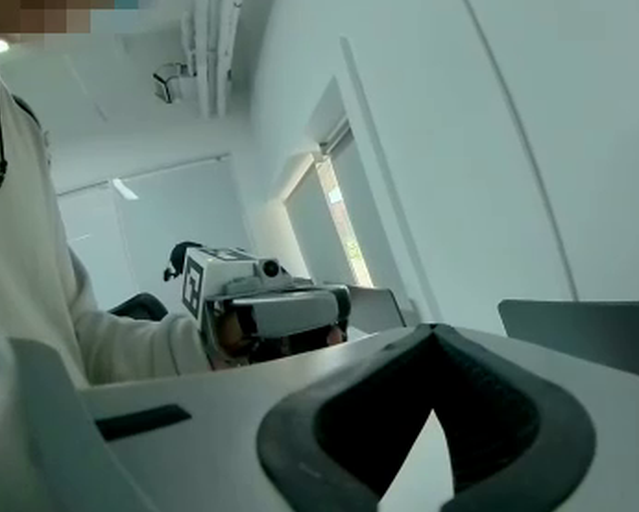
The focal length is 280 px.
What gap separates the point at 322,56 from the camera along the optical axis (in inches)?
37.96

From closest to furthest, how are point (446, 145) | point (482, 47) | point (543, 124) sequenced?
point (543, 124) → point (482, 47) → point (446, 145)

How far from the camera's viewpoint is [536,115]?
330mm

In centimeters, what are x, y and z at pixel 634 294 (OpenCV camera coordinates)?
(49.5, 10.4, 27.4)

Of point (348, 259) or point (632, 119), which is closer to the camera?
point (632, 119)

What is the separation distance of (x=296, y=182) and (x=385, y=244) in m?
1.218

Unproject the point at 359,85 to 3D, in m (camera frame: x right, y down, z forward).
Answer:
(0.097, -0.543, 0.798)

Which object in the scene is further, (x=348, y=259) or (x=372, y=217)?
(x=348, y=259)

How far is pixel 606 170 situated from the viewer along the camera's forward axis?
0.835 feet

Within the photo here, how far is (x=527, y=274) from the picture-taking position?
476 millimetres

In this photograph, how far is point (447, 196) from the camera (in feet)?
2.018

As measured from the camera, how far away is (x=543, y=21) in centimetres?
24.0

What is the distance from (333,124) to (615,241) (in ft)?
4.315

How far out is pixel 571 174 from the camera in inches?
12.32

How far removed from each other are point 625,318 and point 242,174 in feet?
10.066

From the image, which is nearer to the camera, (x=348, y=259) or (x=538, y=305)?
(x=538, y=305)

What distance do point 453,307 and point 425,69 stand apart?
66.5cm

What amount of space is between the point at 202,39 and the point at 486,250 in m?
2.262

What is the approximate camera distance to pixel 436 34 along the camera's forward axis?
17.79 inches

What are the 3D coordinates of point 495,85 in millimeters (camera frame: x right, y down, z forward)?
(310, -314, 377)

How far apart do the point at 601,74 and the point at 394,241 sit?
0.724m

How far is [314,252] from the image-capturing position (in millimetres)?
2507

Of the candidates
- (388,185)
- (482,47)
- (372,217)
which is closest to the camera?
(482,47)
